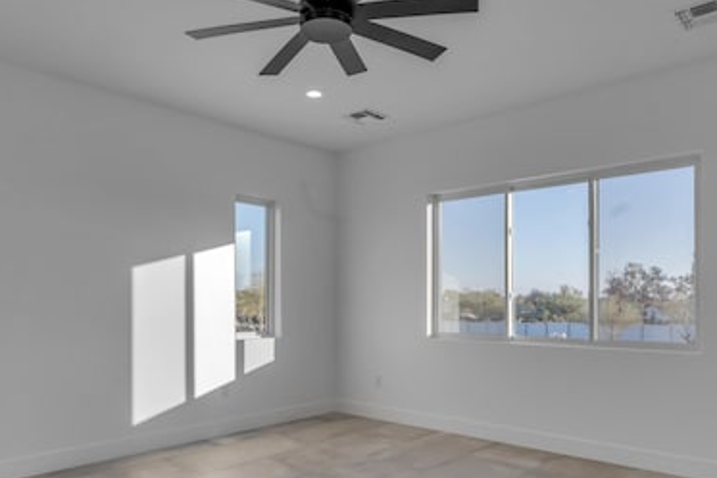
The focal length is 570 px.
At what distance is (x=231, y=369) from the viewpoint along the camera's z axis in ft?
17.6

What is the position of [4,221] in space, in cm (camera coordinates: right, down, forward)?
(-251, -11, 404)

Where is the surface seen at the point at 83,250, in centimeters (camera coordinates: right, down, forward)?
(-215, 10, 444)

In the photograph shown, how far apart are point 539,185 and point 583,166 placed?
49 centimetres

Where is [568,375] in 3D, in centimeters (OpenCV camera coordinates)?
(174, 115, 467)

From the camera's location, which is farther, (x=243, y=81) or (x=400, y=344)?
(x=400, y=344)

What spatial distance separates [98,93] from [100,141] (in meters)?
0.37

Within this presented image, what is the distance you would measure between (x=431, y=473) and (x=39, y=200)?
3.54 meters

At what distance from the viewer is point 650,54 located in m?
4.08

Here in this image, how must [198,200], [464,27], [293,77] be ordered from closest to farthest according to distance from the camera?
1. [464,27]
2. [293,77]
3. [198,200]

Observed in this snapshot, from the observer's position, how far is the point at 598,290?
4683 mm

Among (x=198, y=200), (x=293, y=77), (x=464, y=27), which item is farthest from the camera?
(x=198, y=200)

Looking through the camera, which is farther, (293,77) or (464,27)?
(293,77)

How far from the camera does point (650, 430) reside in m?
4.18

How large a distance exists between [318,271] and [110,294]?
2362 mm

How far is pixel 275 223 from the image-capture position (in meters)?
6.06

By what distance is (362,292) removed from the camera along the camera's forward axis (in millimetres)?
6276

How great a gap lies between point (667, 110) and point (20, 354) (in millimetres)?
5037

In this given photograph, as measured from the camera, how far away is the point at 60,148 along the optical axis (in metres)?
4.39

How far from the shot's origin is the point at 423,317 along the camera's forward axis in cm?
572

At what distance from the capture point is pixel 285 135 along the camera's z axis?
19.6 ft

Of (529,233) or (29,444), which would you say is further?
(529,233)

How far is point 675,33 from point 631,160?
102 centimetres
